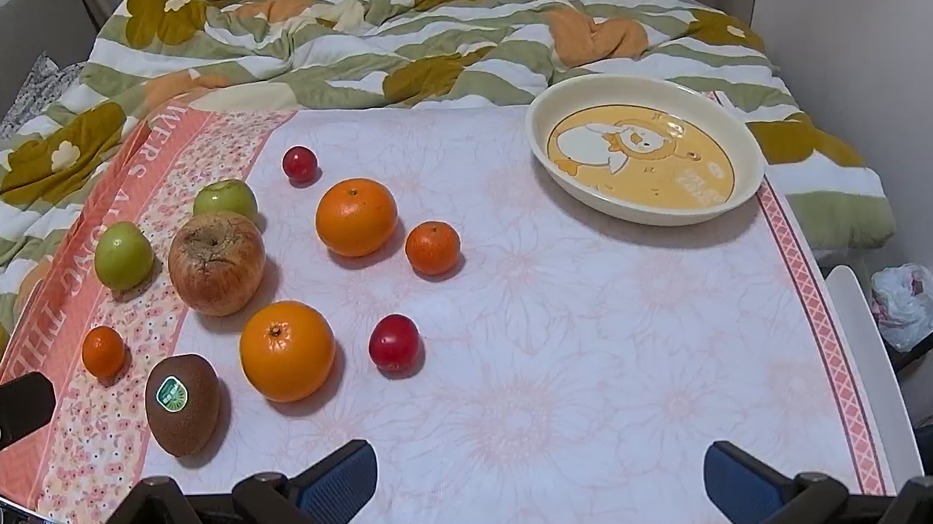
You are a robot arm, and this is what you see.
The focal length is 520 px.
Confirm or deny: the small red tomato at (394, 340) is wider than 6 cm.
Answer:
No.
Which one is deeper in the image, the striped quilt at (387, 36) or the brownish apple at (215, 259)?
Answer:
The striped quilt.
